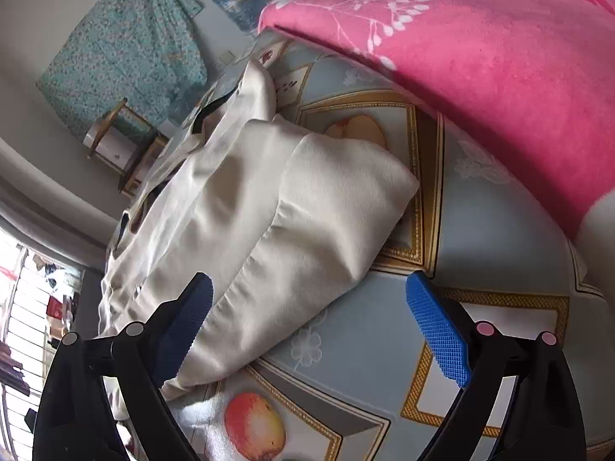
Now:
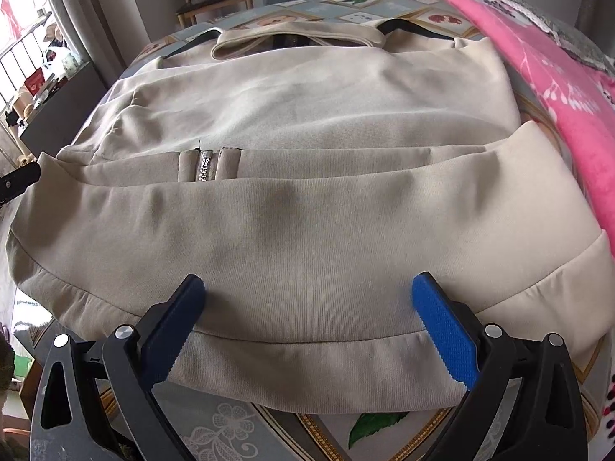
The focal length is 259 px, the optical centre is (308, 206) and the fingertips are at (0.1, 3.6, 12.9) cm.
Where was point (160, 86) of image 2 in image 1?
[119, 272]
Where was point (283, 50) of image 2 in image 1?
[155, 202]
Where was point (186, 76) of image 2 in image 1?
[127, 257]
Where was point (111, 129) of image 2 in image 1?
[110, 314]
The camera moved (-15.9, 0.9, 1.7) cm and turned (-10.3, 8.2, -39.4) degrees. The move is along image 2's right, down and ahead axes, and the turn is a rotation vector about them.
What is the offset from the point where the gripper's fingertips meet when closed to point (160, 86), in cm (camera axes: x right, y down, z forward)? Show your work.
In image 1: (119, 272)
Lens distortion: too large to triangulate
Depth by eye ~ 22.2 cm
Right of the camera ~ -15.8 cm
Down from the camera ~ -12.9 cm
From the fingertips = (right, down, depth) - fingertips = (-15.8, -12.9, 22.2) - (0.1, 3.6, 12.9) = (-15.9, -16.5, 9.3) cm
Between the fingers? no
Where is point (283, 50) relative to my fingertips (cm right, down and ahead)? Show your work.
In image 1: (155, 202)
Lens distortion: too large to triangulate
Depth by eye ~ 22.6 cm
Right of the camera ~ -2.6 cm
Down from the camera ~ -15.8 cm
From the fingertips = (right, down, depth) - fingertips = (-2.6, -15.8, 22.6) - (0.1, 3.6, 12.9) = (-2.7, -19.4, 9.7) cm
Between the fingers? no
